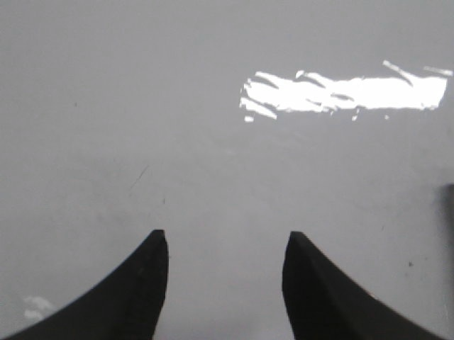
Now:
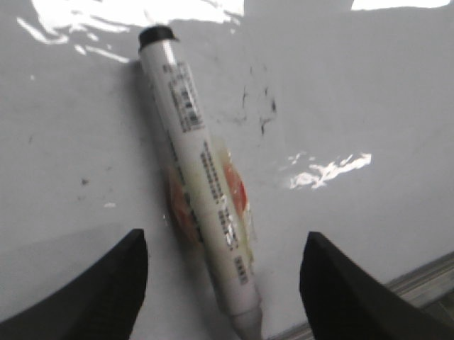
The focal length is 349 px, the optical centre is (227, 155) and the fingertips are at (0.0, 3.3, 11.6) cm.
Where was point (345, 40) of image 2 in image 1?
out of view
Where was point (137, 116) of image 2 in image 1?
[447, 224]
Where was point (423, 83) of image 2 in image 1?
out of view
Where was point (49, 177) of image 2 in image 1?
[390, 255]
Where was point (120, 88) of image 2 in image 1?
[438, 202]
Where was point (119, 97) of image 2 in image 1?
[437, 208]
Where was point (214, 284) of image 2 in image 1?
out of view
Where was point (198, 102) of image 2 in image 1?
out of view
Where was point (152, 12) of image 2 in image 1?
out of view
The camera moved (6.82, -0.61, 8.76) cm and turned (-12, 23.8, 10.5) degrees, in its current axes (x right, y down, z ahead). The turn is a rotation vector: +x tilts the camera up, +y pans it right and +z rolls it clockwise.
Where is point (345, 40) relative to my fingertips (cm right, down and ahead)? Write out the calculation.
In image 1: out of view, so can't triangulate
Depth by eye ≈ 18.6 cm
Right of the camera = (x − centre x) × depth / focal length = (345 − 227) × 18.6 / 349 = 6.3 cm
Down from the camera = (y − centre y) × depth / focal length = (40 − 155) × 18.6 / 349 = -6.1 cm
Offset = (right, down, depth) − fingertips = (6.3, -6.1, 18.6) − (0.0, 3.3, 11.6) = (6.3, -9.4, 7.0) cm
Would the fingertips close on that exact spot? no
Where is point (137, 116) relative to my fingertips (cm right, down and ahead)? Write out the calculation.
In image 1: (447, 224)
Lens distortion: small
Corrected for the turn = (447, 224) rotated by (12, -23.8, -10.5) degrees = (279, 122)
Disparity in x = 279 − 137 = 142 px
Pixels from centre = 279 − 227 = 52 px
Depth = (focal length × move right − pixels from centre × move ahead) / disparity = (349 × 6.82 − 52 × 8.76) / 142 = (2380.18 − 455.52) / 142 = 1924.66 / 142 = 13.6 cm
Right of the camera = (x − centre x) × depth / focal length = (137 − 227) × 13.6 / 349 = -3.5 cm
Down from the camera = (y − centre y) × depth / focal length = (116 − 155) × 13.6 / 349 = -1.5 cm
Offset = (right, down, depth) − fingertips = (-3.5, -1.5, 13.6) − (0.0, 3.3, 11.6) = (-3.5, -4.8, 2.0) cm
Would the fingertips close on that exact spot? no
